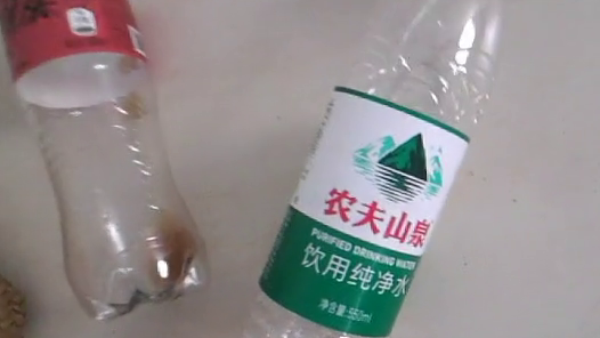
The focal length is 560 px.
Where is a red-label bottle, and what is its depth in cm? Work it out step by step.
Pixel: (107, 168)
Edges: (43, 156), (158, 122)
Span in pixels = sqrt((158 - 43)**2 + (156 - 122)**2) = 120 px
Physical span ~ 6.2 cm
Distance = focal length * physical span / span in pixels = 560 * 6.2 / 120 = 28.9 cm
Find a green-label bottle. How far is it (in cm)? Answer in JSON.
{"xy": [372, 214], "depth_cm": 21.6}
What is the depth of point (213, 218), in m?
0.298
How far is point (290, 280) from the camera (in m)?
0.225
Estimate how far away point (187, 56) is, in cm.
30.1
